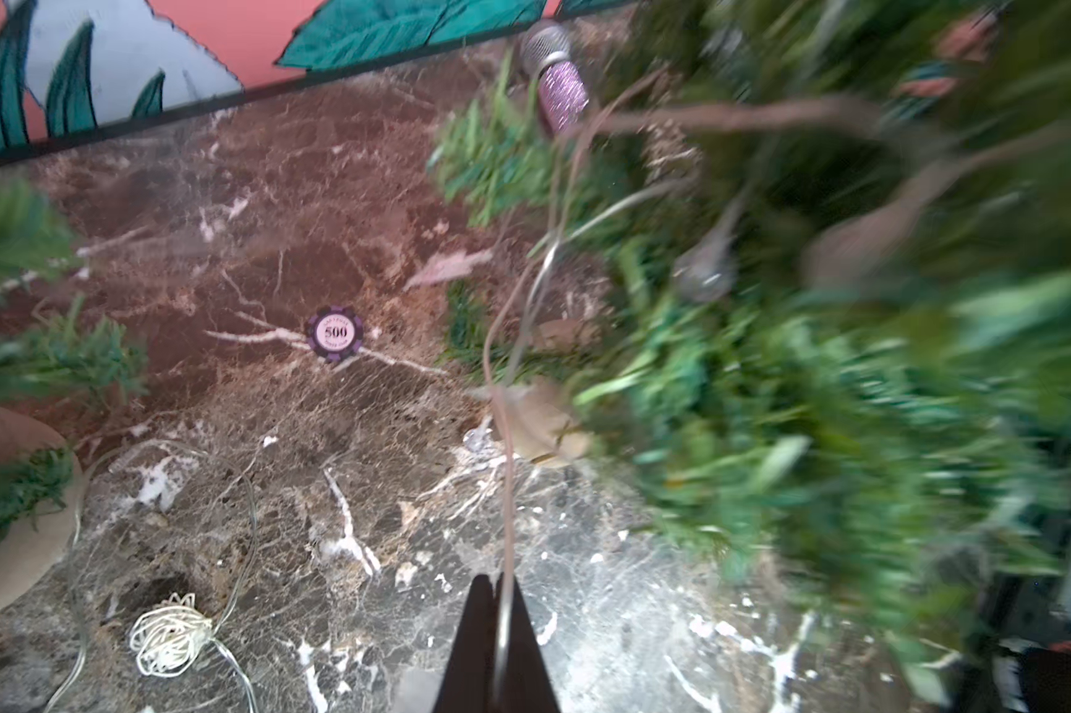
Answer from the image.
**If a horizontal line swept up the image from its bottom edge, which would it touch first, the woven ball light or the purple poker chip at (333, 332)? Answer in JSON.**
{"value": "the woven ball light"}

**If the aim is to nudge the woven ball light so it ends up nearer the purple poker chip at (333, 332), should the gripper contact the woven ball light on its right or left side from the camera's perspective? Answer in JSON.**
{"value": "left"}

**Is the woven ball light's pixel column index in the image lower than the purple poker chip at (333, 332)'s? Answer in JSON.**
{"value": "yes"}

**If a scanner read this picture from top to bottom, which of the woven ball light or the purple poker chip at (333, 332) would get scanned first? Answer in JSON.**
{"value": "the purple poker chip"}

